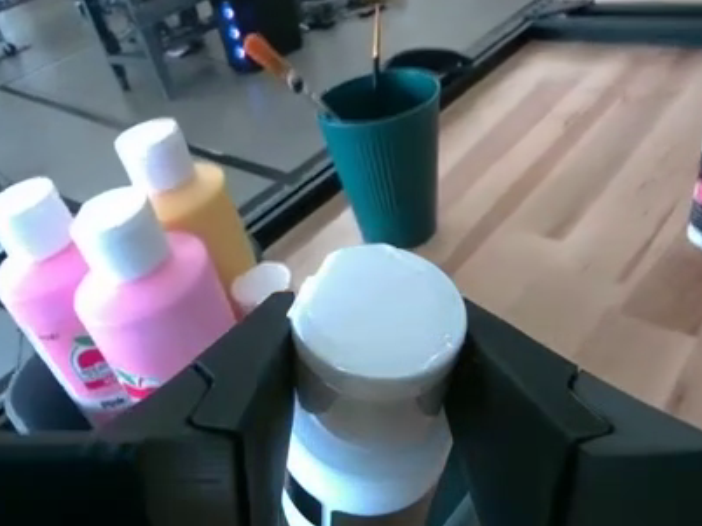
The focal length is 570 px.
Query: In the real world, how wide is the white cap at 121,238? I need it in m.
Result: My estimate is 0.026m.
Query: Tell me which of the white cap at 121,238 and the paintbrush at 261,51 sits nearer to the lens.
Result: the white cap
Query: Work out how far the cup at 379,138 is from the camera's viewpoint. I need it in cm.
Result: About 33.6cm from the camera.
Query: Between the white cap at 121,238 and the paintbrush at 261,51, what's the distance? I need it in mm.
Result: It's about 186mm.
